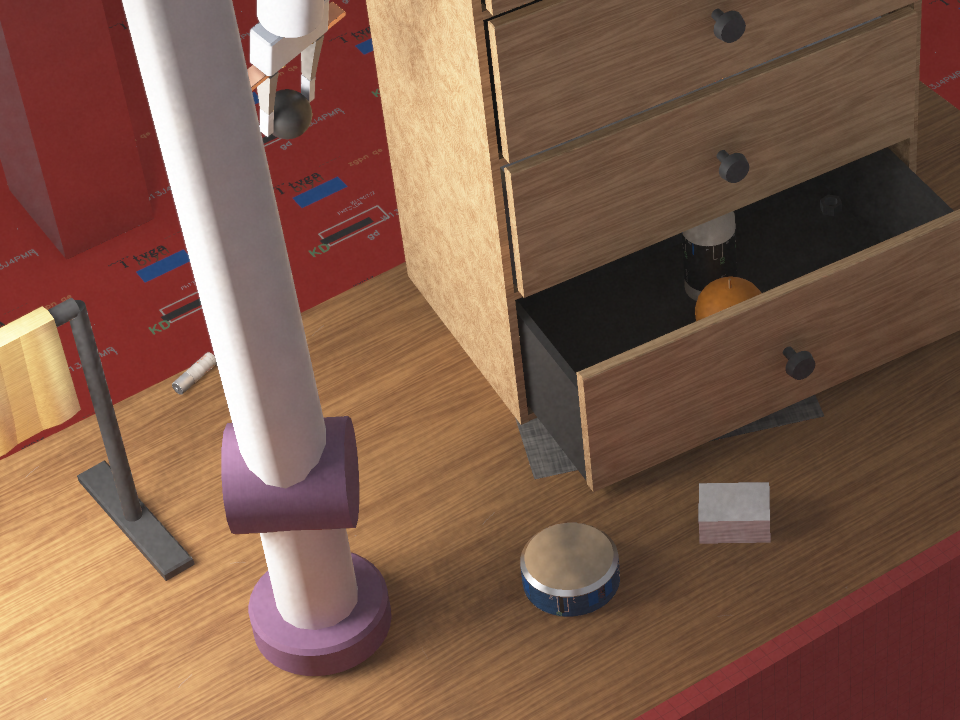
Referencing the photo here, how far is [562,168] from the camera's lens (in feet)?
7.141

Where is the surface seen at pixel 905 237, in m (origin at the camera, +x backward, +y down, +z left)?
(-2.279, -0.109, -0.380)

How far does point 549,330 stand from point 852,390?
0.295 m

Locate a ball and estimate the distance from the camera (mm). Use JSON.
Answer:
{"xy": [291, 114], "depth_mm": 2163}

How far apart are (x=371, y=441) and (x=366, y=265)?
1.404m

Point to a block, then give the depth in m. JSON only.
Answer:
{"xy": [734, 512], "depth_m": 2.228}

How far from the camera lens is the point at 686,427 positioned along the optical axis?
7.516 feet

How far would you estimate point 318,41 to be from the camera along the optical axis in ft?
6.947

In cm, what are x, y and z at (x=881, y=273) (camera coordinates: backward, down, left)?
(-228.6, -7.7, -35.9)

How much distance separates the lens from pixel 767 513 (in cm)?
222.4

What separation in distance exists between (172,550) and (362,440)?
0.213 metres

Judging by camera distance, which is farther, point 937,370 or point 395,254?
point 395,254

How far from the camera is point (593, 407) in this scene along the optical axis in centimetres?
221.6

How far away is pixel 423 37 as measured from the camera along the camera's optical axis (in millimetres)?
2186

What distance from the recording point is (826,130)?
2.301 m

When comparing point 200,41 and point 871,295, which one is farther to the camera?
point 871,295

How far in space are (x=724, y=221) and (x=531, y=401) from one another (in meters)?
0.248

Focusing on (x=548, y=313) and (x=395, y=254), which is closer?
(x=548, y=313)

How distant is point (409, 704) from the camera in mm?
2146
